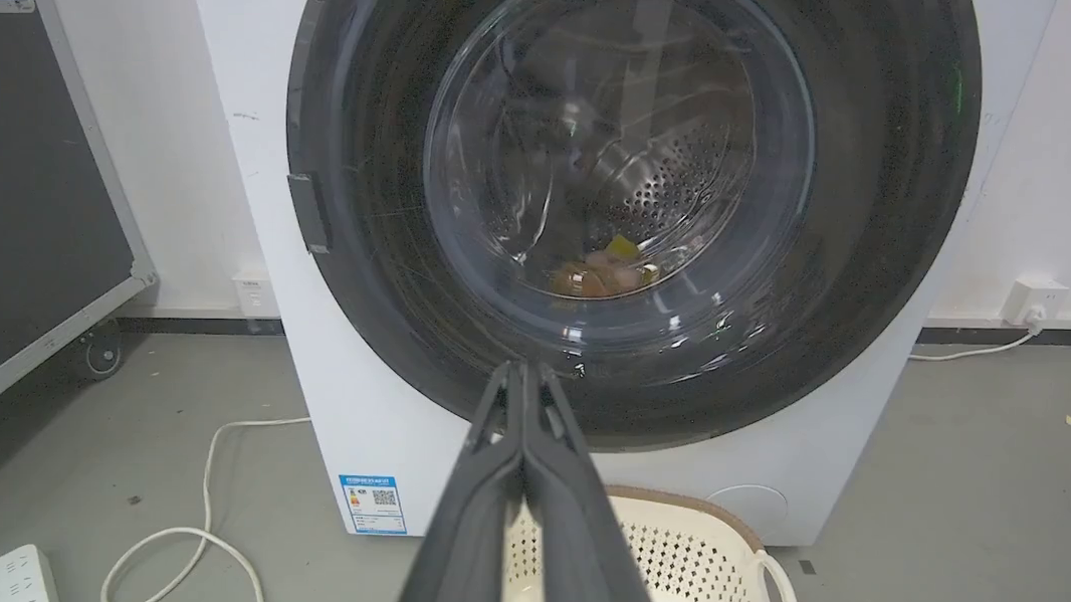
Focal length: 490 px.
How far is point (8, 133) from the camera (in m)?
0.744
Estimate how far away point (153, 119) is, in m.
0.905
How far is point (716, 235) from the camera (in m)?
0.448
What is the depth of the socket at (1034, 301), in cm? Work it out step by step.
Physical size ≈ 10.6 cm
Opposite edges: (1022, 325), (1046, 279)
Apparent size = √((1046 - 1022)² + (325 - 279)²) = 52 px
Distance = focal length · physical size / apparent size = 490 · 10.6 / 52 = 99.9 cm
